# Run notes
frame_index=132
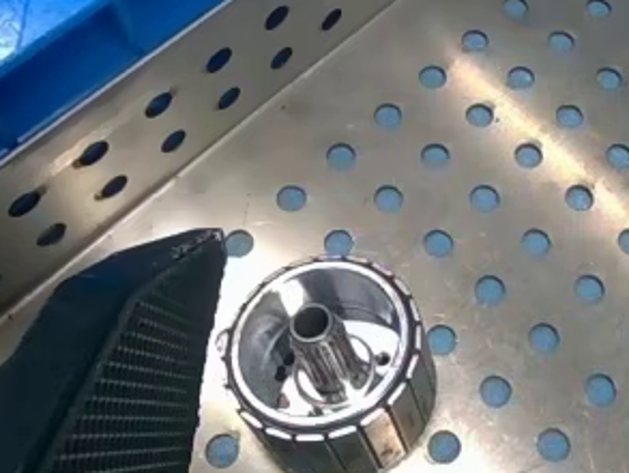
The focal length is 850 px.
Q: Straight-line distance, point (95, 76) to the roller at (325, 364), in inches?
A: About 2.9 inches.
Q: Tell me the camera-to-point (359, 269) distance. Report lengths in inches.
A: About 7.0 inches.
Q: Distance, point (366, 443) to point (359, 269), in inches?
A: About 1.3 inches.
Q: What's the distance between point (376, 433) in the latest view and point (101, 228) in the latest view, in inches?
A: About 3.3 inches.
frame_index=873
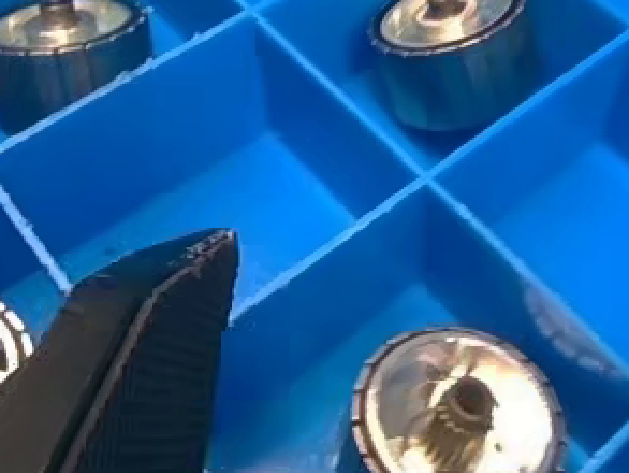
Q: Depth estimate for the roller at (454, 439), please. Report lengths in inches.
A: About 5.2 inches.
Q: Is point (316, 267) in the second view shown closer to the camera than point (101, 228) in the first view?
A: Yes.
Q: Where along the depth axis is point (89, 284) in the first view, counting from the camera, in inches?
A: About 3.3 inches.
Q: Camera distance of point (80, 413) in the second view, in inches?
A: About 2.7 inches.
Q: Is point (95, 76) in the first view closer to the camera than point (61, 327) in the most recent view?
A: No.
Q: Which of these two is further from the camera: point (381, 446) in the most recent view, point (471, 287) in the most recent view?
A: Point (471, 287) in the most recent view.
